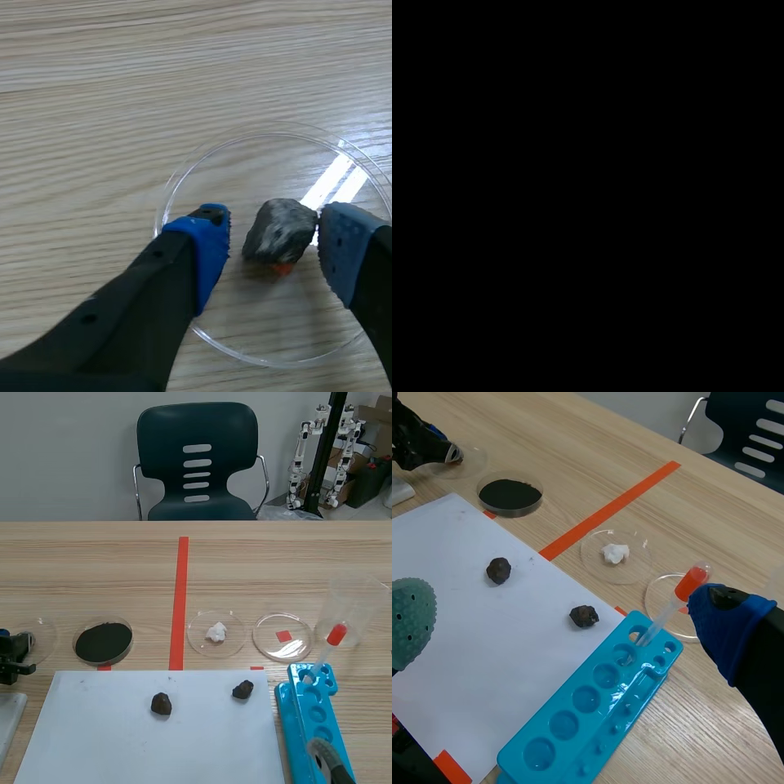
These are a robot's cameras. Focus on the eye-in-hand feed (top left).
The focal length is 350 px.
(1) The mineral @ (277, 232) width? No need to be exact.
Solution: I'd estimate 2 centimeters.
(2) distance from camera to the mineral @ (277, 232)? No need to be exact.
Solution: Somewhere near 12 centimeters.
